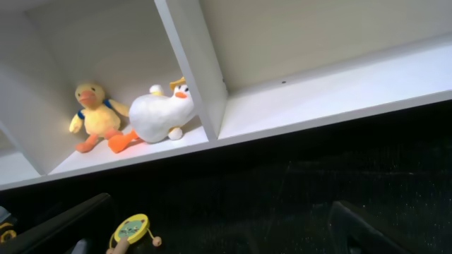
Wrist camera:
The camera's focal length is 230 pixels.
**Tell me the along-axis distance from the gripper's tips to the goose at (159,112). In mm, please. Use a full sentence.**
The axial distance from the jaws to the goose at (159,112) is 252 millimeters.

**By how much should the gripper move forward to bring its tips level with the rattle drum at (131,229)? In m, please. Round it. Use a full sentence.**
Moving straight along its axis, the tool tip reaches the level of the rattle drum at (131,229) after 0.11 meters.

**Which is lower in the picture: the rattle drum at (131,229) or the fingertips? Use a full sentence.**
The rattle drum at (131,229) is lower in the picture.

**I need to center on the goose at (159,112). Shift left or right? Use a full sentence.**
Relative to my fingers, the goose at (159,112) is on my left.

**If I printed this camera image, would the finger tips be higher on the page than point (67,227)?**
Yes.

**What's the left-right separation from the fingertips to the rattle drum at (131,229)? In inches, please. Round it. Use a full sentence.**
Measured left/right from the fingertips, the rattle drum at (131,229) sits 6 inches left.

